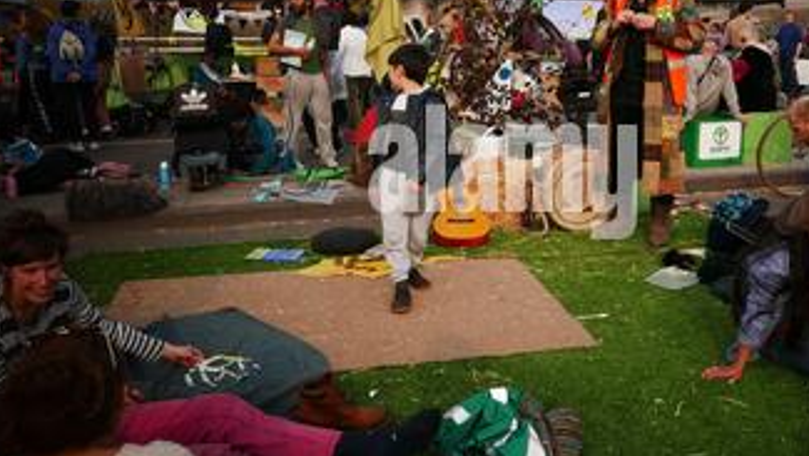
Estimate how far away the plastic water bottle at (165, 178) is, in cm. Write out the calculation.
Endpoints: (164, 160), (164, 196)
Real size ≈ 38.8 cm
Size in the image = 196 − 160 = 36 px
Focal length ≈ 740 px
Distance = focal length × real size ÷ size in the image = 740 × 38.8 ÷ 36 = 797.6 cm
